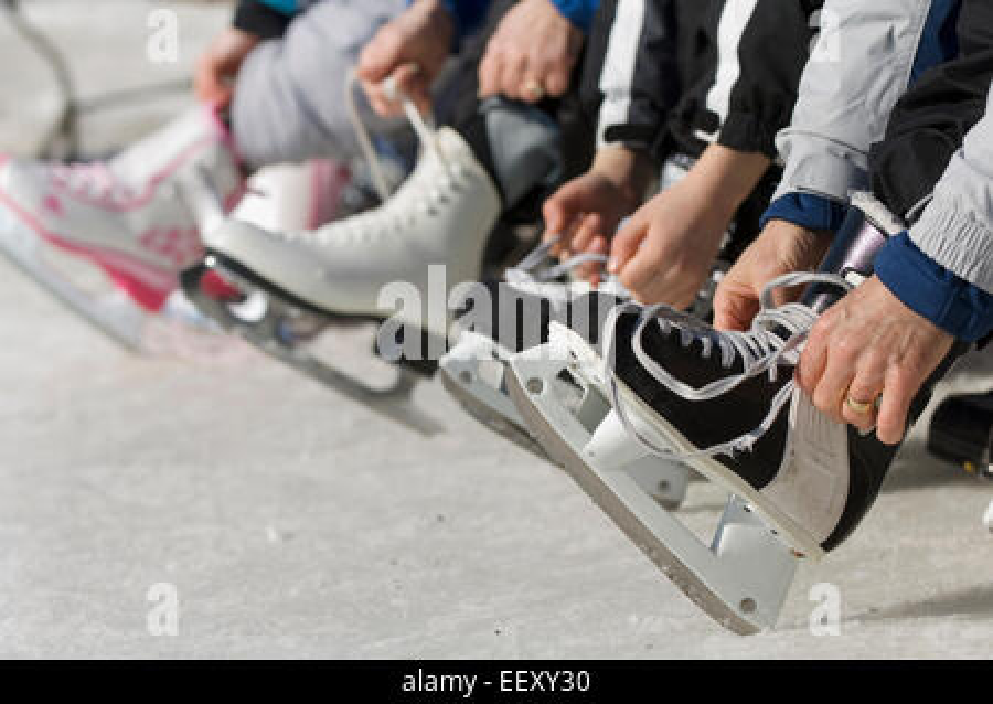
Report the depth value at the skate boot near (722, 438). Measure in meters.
1.52m

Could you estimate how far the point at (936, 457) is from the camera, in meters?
1.87m

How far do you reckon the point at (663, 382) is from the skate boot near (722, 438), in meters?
0.05m

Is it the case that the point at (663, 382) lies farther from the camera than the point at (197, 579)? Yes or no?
no

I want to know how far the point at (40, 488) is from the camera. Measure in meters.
1.98m

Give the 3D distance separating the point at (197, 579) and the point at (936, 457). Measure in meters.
0.58m

